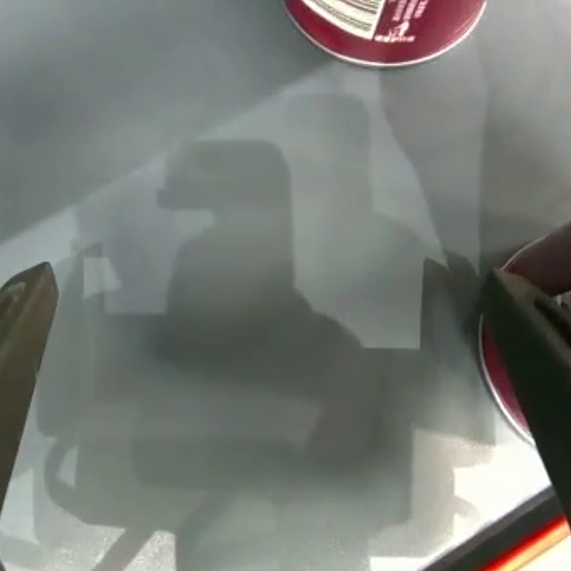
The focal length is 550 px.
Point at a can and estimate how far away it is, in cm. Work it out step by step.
Position in the image: (383, 32)
Endpoints: (303, 32), (469, 32)
Size in the image = 469 - 303 = 166 px
Actual size ~ 5.3 cm
Distance from the camera = focal length * actual size / size in the image = 550 * 5.3 / 166 = 17.6 cm
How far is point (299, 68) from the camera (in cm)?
18.2
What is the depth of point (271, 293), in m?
0.164
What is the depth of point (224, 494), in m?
0.151
